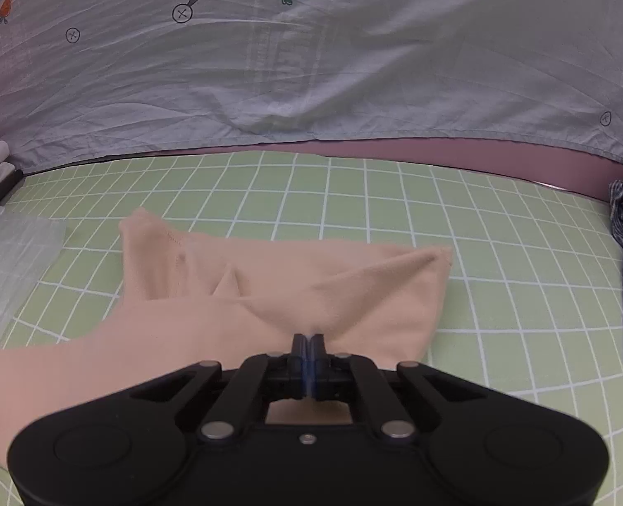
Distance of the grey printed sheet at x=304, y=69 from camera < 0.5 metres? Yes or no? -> yes
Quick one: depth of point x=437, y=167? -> 0.328 metres
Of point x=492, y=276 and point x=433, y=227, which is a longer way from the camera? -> point x=433, y=227
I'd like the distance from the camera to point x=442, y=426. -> 0.052 metres
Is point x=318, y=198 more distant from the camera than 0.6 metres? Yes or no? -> no
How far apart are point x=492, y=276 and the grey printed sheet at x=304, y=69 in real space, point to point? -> 0.273 metres
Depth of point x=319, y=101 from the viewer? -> 0.310 metres
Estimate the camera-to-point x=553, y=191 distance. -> 0.312 metres
